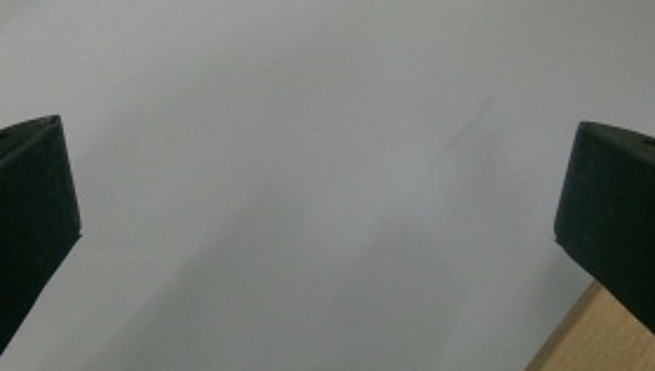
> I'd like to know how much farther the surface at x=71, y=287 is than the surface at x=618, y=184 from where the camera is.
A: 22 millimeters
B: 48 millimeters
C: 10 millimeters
B
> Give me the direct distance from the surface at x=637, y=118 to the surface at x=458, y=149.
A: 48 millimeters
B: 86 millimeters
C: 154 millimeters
A
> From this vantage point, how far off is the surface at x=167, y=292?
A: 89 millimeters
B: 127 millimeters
B
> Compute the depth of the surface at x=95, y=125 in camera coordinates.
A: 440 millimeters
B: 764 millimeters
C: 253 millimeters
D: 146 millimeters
D
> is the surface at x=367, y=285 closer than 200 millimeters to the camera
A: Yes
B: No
A
